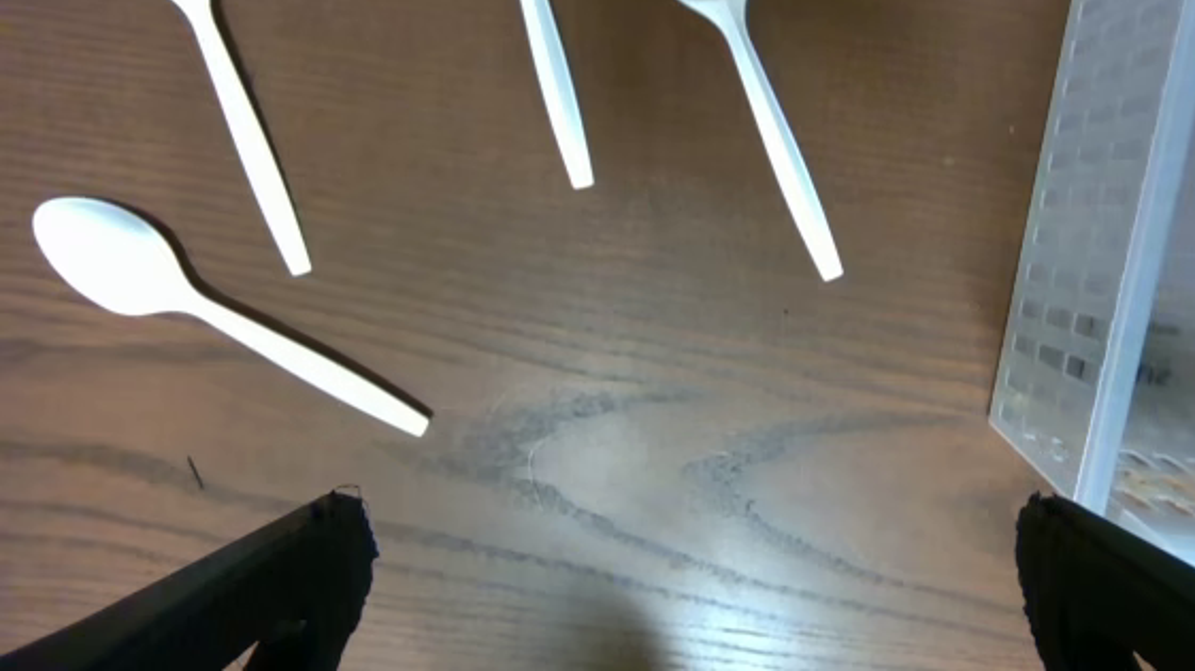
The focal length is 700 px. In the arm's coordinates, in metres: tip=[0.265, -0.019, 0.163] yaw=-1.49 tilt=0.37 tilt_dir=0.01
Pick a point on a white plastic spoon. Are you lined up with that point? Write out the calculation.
White plastic spoon: at (107, 248)
Spot straight below the gripper: (673, 335)
Offset right in the picture ~ -0.217 m
Offset up in the picture ~ 0.033 m
Picture right, in the arm's axes = (cos(yaw), sin(yaw)) = (cos(-1.49), sin(-1.49)) = (0.081, -0.997)
Picture up, in the arm's axes = (-sin(yaw), cos(yaw)) = (0.997, 0.081)
Move = offset right * picture right + offset up * picture up = -0.217 * (0.081, -0.997) + 0.033 * (0.997, 0.081) = (0.015, 0.219) m
Target = tip + move = (0.265, -0.019) + (0.015, 0.219) = (0.280, 0.200) m
Distance to move = sqrt(0.015**2 + 0.219**2) = 0.220 m
Lined up (within 0.02 m)? 0.220 >= 0.02, so no
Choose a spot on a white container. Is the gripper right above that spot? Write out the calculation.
White container: at (1176, 405)
Spot straight below the gripper: (673, 335)
Offset right in the picture ~ 0.200 m
Offset up in the picture ~ -0.028 m
Picture right, in the arm's axes = (cos(yaw), sin(yaw)) = (cos(-1.49), sin(-1.49)) = (0.081, -0.997)
Picture up, in the arm's axes = (-sin(yaw), cos(yaw)) = (0.997, 0.081)
Move = offset right * picture right + offset up * picture up = 0.200 * (0.081, -0.997) + (-0.028) * (0.997, 0.081) = (-0.012, -0.202) m
Target = tip + move = (0.265, -0.019) + (-0.012, -0.202) = (0.253, -0.221) m
Distance to move = sqrt((-0.012)**2 + (-0.202)**2) = 0.202 m
Lined up (within 0.02 m)? 0.202 >= 0.02, so no
